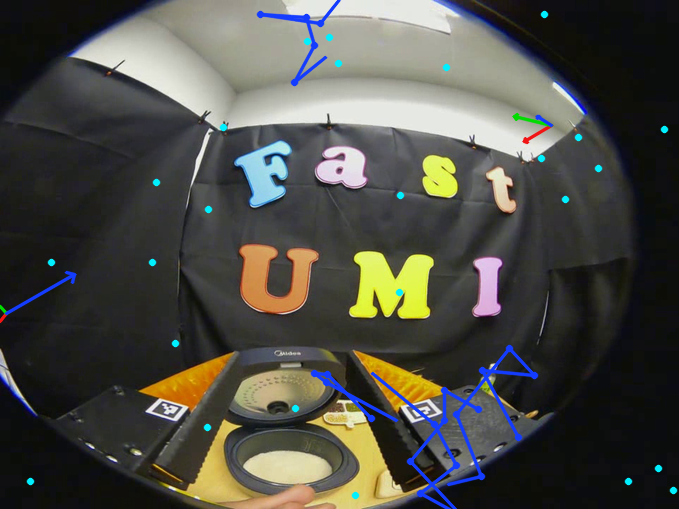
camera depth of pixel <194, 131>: 818 millimetres.
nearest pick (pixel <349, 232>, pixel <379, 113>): Pixel <349, 232>.
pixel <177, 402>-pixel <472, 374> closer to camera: Pixel <177, 402>.
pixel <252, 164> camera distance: 956 millimetres.
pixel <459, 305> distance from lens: 881 millimetres.
